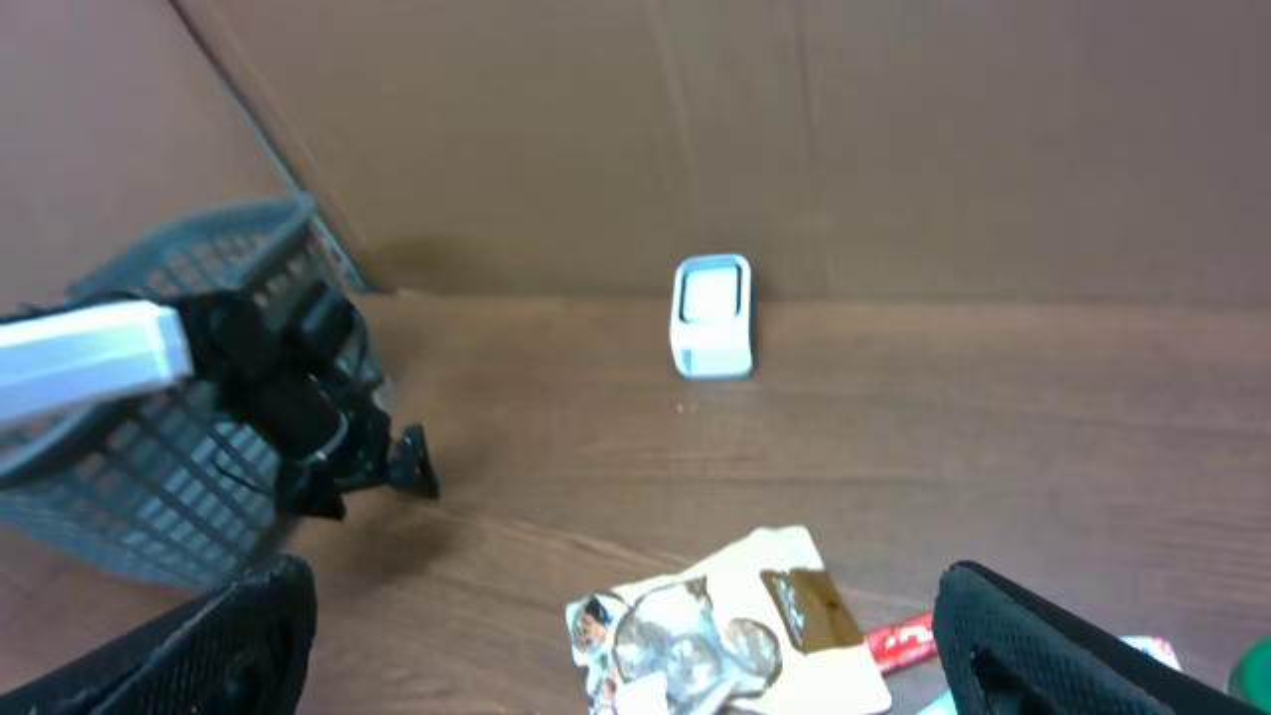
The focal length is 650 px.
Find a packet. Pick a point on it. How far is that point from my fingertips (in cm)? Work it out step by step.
Where the fingertips would meet: at (628, 591), depth ≈ 9.5 cm
Packet: at (704, 638), depth ≈ 50.7 cm
Ahead = object depth − fingertip depth = 50.7 − 9.5 = 41.2 cm
Right of the fingertips ≈ 5.9 cm
Down from the fingertips ≈ 18.9 cm
Distance = √(ahead² + right² + down²) = √(41.2² + 5.9² + 18.9²) = 45.7 cm
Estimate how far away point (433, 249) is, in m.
1.053
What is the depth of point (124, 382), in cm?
40.9
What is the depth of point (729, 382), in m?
0.745
